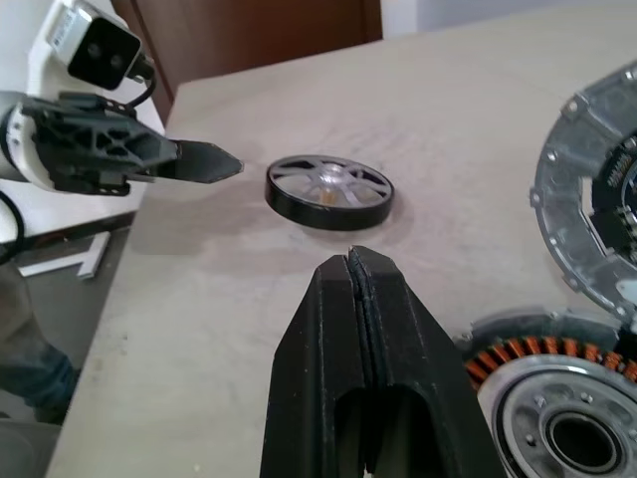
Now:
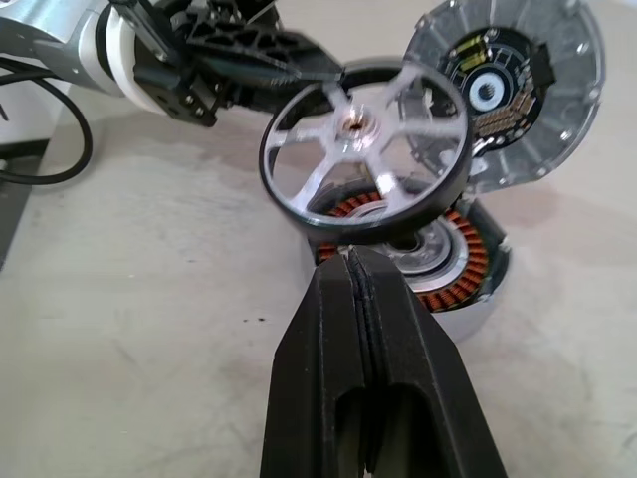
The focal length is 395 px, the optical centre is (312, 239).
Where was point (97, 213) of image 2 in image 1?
[162, 361]
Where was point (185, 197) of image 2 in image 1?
[260, 335]
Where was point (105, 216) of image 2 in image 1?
[170, 366]
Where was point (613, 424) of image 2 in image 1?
out of view
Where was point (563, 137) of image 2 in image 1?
out of view
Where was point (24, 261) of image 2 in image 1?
[82, 435]
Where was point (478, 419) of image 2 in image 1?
on the gripper
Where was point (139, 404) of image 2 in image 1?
out of view
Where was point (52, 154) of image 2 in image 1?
[121, 280]
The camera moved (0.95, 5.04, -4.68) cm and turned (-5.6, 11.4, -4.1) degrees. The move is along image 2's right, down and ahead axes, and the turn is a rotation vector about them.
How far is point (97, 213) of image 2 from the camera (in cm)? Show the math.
Same point in image 1: (162, 361)
Lens distortion: small
Without the rotation = (162, 361) rotated by (5.6, -11.4, 4.1) degrees = (61, 315)
Shift in y = 315 - 213 = 102 px
Pixels from centre = 315 - 239 = 76 px
Depth = (focal length * move down - pixels from centre * move ahead) / shift = (395 * 5.04 - 76 * (-4.68)) / 102 = (1990.8 - (-355.68)) / 102 = 2346.48 / 102 = 23.0 cm
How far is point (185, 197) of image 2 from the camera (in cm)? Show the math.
Same point in image 1: (260, 335)
Lens distortion: small
Without the rotation = (260, 335) rotated by (5.6, -11.4, 4.1) degrees = (173, 292)
Shift in y = 292 - 197 = 95 px
Pixels from centre = 292 - 239 = 53 px
Depth = (focal length * move down - pixels from centre * move ahead) / shift = (395 * 5.04 - 53 * (-4.68)) / 95 = (1990.8 - (-248.04)) / 95 = 2238.84 / 95 = 23.6 cm
